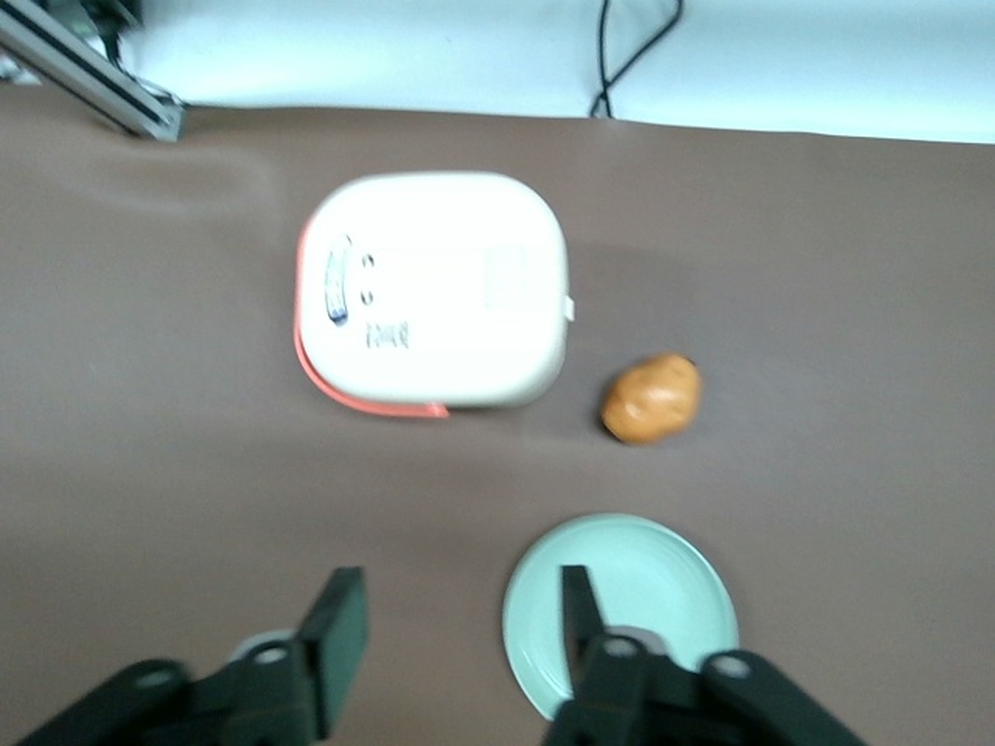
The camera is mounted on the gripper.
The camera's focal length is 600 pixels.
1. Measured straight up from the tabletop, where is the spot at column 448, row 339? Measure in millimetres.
Approximately 189 mm.
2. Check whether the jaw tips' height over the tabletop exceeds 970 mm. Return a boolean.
False.
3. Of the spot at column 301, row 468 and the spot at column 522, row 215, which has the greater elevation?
The spot at column 522, row 215.
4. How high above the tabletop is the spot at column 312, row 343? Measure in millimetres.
Approximately 183 mm.
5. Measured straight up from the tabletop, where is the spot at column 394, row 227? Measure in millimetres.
Approximately 191 mm.
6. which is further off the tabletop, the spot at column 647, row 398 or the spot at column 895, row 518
The spot at column 647, row 398.
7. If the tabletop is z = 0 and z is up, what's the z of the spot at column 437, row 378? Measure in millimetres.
Approximately 180 mm.
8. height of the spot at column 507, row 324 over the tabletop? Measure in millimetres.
Approximately 188 mm.
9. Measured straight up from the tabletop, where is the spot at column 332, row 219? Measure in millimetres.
Approximately 189 mm.
